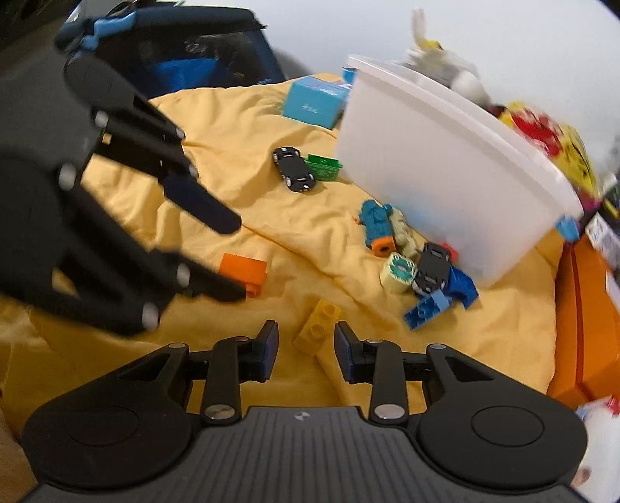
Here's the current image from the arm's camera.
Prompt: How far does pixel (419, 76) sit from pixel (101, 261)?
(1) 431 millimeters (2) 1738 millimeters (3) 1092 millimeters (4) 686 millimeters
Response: 1

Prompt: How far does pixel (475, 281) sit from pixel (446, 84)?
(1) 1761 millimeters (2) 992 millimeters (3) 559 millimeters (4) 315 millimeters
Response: 3

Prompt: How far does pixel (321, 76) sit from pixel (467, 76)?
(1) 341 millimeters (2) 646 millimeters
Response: 1

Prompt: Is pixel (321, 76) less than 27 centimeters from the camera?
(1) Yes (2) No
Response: 2

